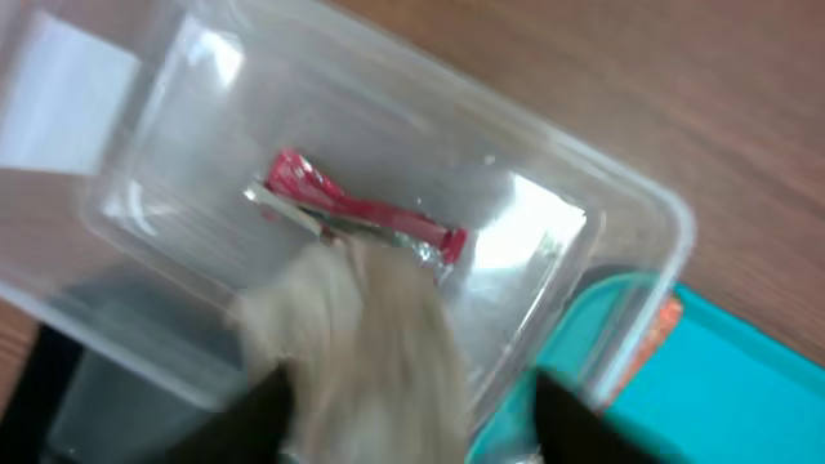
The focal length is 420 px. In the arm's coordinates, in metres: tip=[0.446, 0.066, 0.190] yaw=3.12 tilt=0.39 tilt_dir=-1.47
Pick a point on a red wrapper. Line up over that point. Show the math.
Red wrapper: at (361, 212)
Where the gripper would land: (425, 262)
Error right in the image: about -0.043 m
Error up in the image: about 0.033 m
Image right, in the arm's axes = (cos(yaw), sin(yaw)) = (cos(3.12), sin(3.12)) = (-1.000, 0.022)
Image up, in the arm's axes = (-sin(yaw), cos(yaw)) = (-0.022, -1.000)
Move = error right * image right + error up * image up = -0.043 * (-1.000, 0.022) + 0.033 * (-0.022, -1.000) = (0.042, -0.034) m
New position = tip + move = (0.446, 0.066) + (0.042, -0.034) = (0.488, 0.032) m
Length of the move = sqrt(0.042^2 + (-0.034)^2) = 0.054 m
Lined up already (within 0.02 m)? 0.054 >= 0.02, so no
